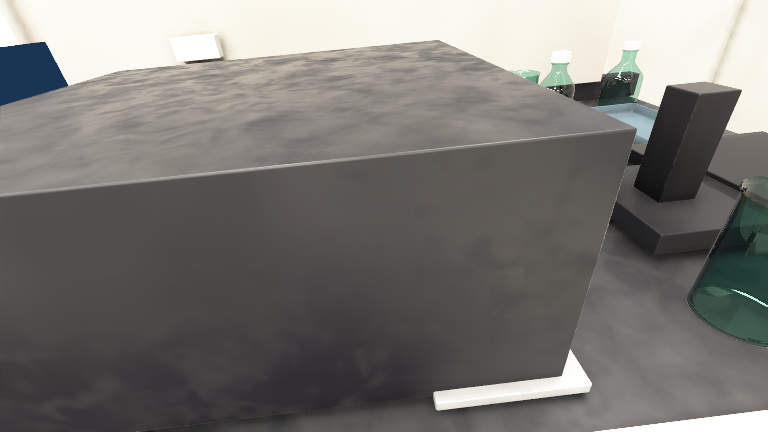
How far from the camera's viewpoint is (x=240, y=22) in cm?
81.6

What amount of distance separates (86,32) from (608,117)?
1073mm

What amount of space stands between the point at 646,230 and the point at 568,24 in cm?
67.8

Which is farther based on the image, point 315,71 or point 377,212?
point 315,71

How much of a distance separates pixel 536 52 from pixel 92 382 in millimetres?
1036

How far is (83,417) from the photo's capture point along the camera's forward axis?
0.274 m

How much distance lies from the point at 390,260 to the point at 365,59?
0.353 m

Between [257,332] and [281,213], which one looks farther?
[257,332]

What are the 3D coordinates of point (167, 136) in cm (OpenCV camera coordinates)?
(-14.7, -5.4, 23.9)

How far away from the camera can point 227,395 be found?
0.273 meters

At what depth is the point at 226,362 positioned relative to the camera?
25.3 centimetres

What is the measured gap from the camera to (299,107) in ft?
0.911

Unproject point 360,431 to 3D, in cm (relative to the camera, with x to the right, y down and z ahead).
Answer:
(-1.9, 17.6, 28.6)

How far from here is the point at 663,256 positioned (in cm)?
43.3

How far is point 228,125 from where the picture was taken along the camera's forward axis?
0.820 feet

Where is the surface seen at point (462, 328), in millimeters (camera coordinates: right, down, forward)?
(57, 81, 254)

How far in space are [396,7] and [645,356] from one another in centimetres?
82.5

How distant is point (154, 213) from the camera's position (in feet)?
0.613

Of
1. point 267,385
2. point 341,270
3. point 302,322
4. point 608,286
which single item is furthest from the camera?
point 608,286

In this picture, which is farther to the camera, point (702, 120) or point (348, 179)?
point (702, 120)

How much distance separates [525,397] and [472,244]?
16.4 cm

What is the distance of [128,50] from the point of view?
82.8 cm

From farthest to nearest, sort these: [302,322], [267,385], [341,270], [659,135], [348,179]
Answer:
[659,135]
[267,385]
[302,322]
[341,270]
[348,179]
